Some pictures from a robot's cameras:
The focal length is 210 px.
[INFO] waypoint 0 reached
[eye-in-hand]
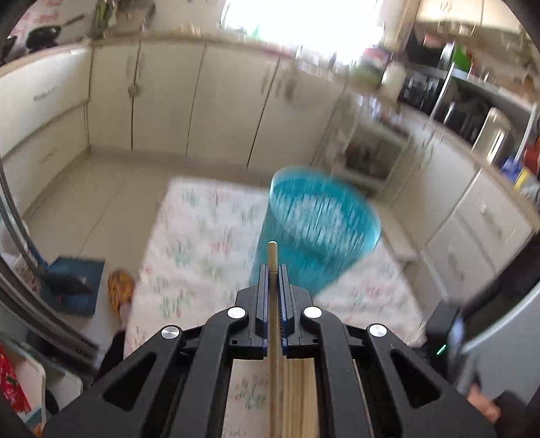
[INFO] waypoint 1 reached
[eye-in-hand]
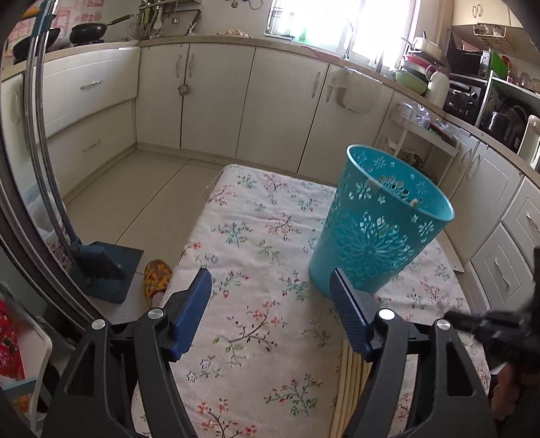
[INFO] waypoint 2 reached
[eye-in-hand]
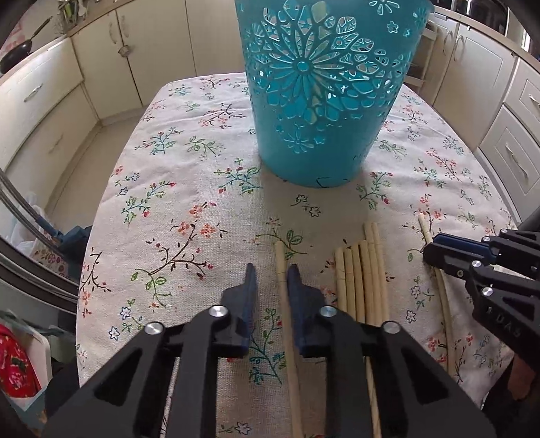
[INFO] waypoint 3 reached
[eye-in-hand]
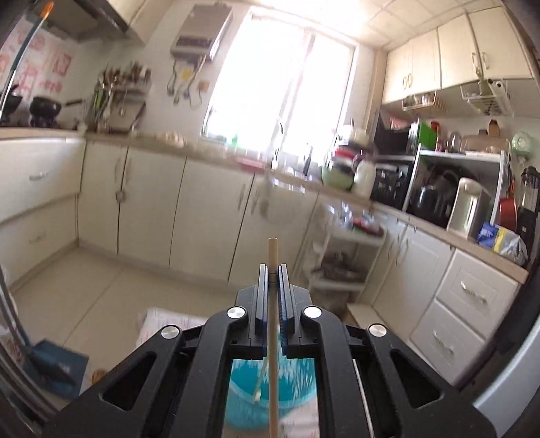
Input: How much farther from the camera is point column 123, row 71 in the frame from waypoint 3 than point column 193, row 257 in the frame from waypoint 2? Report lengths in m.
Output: 0.972
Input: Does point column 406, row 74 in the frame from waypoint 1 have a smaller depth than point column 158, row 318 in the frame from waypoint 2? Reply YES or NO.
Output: NO
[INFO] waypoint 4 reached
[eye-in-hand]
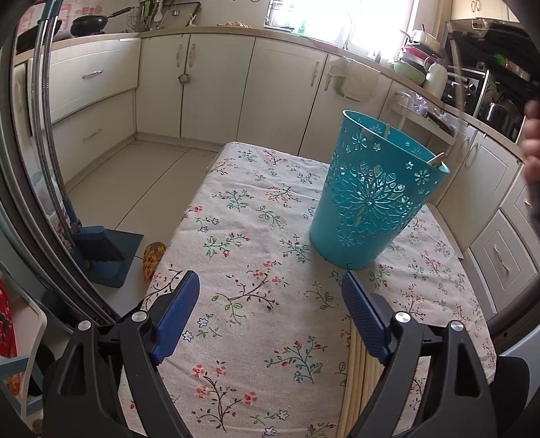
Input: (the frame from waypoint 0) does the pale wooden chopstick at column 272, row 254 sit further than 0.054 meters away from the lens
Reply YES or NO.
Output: YES
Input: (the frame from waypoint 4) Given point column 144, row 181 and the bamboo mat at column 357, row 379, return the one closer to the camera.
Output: bamboo mat at column 357, row 379
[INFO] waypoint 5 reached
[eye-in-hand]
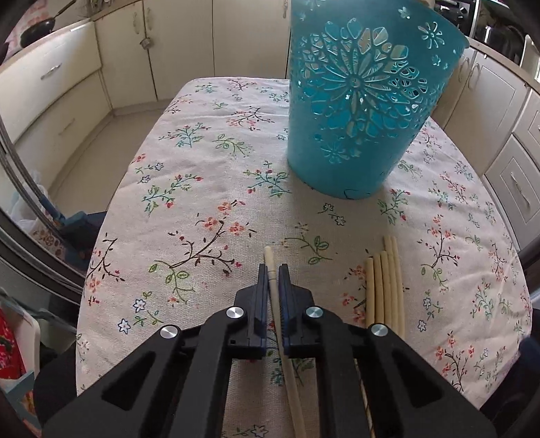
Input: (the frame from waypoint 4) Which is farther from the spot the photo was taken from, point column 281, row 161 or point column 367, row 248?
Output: point column 281, row 161
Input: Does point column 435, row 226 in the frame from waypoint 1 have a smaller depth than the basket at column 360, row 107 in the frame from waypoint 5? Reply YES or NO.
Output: NO
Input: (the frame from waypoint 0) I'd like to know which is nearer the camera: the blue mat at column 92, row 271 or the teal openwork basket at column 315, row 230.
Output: teal openwork basket
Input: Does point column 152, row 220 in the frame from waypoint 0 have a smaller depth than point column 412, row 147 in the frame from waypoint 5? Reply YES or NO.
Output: NO
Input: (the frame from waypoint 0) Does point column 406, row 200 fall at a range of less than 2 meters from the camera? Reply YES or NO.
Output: YES
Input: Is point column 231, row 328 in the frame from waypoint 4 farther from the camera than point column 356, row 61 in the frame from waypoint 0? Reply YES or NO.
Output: NO
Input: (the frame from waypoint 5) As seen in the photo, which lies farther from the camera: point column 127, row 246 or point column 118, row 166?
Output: point column 118, row 166
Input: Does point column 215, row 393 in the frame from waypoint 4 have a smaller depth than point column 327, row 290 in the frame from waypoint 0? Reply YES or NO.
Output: YES
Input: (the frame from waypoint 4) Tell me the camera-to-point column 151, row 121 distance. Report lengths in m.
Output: 1.115
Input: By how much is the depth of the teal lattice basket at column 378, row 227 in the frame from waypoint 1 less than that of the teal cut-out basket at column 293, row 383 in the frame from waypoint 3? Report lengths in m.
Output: 0.074
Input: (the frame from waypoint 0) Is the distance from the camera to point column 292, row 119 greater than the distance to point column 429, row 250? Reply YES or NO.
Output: YES
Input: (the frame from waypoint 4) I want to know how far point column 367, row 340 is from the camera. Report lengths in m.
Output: 0.075
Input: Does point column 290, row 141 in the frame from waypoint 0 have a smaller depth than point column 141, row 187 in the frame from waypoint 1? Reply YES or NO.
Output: NO
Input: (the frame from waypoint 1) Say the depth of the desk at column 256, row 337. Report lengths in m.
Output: 0.186
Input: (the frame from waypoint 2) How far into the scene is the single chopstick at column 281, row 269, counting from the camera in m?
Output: 0.131
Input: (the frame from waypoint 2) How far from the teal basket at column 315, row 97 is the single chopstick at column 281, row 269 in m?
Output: 0.103
